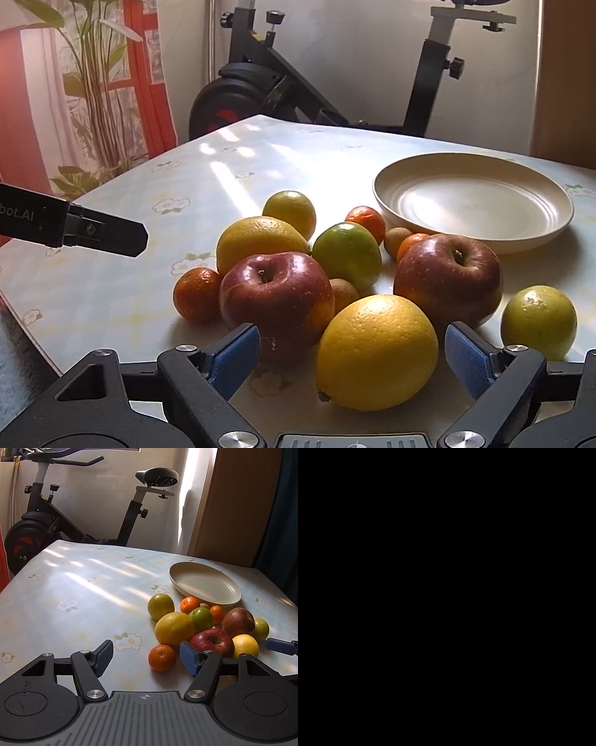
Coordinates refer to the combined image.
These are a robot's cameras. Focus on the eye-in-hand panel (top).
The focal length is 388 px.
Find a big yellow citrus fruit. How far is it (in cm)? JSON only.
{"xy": [378, 352], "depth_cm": 16.4}
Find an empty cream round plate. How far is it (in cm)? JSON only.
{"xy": [473, 200], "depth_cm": 38.1}
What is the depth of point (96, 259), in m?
0.31
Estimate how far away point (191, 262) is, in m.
0.31
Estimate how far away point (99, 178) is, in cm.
75.2
